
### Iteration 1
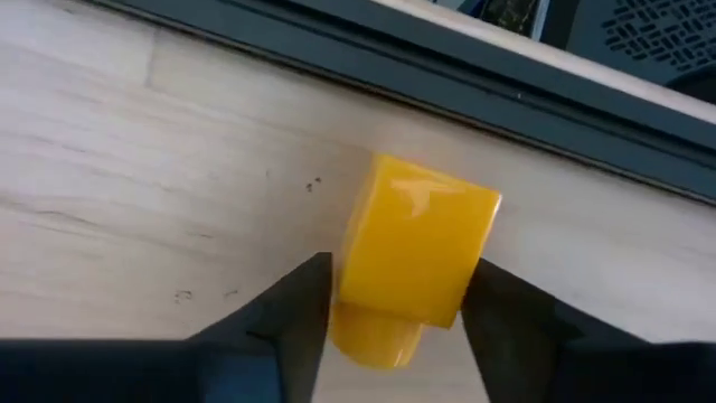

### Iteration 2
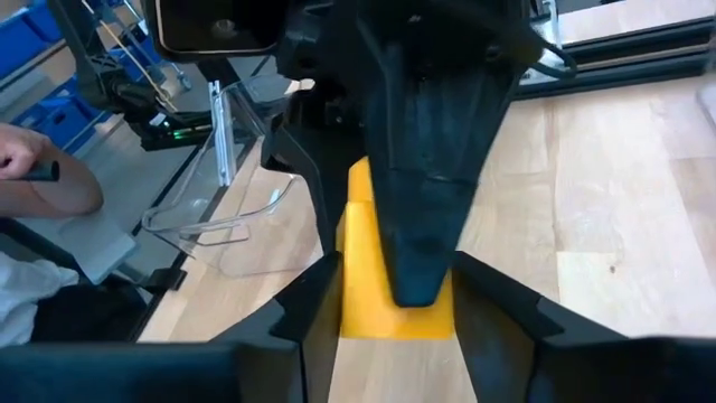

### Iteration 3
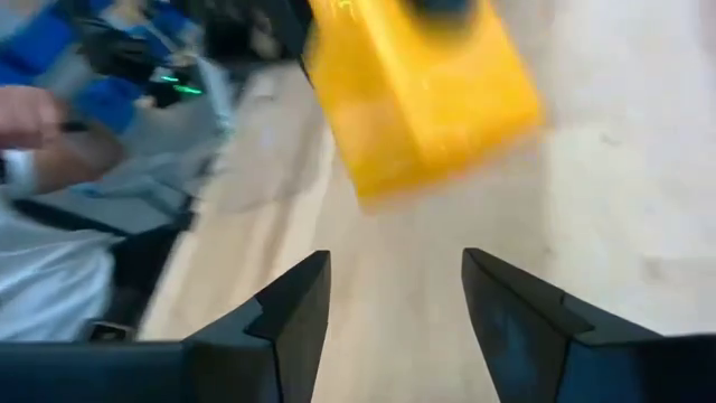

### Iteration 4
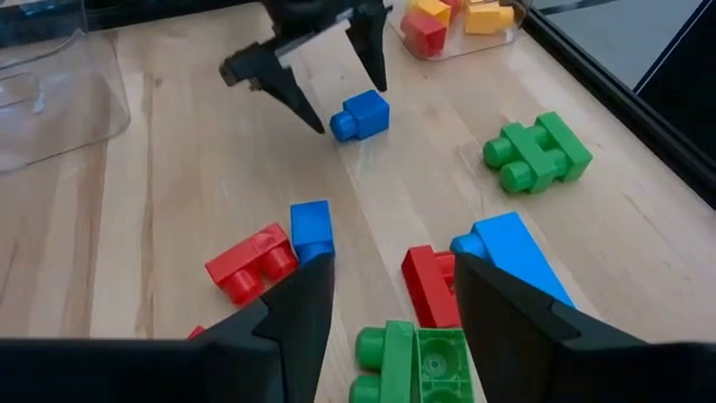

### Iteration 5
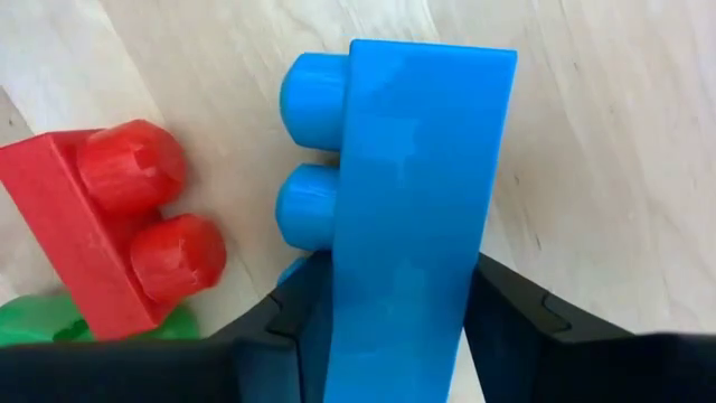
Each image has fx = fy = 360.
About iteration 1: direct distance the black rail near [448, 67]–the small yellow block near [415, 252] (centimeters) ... 5.3
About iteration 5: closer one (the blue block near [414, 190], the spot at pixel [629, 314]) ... blue block near [414, 190]
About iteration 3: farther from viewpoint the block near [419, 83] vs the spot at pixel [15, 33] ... spot at pixel [15, 33]
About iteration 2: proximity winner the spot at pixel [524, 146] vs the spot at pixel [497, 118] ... spot at pixel [497, 118]
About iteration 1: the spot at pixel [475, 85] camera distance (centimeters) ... 10.4
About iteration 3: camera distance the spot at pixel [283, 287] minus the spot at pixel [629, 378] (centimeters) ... 3.2
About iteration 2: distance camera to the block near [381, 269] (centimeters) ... 9.8
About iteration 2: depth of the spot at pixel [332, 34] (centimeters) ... 9.6
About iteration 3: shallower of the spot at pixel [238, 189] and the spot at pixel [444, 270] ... spot at pixel [444, 270]
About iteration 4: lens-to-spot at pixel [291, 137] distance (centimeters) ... 39.0
